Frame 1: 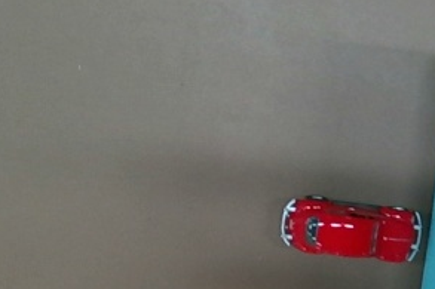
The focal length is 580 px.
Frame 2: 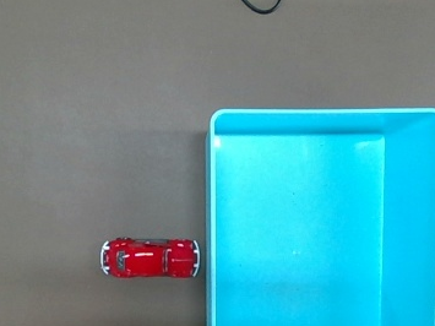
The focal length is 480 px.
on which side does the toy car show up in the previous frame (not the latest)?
Right

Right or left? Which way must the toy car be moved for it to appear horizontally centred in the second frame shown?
Right

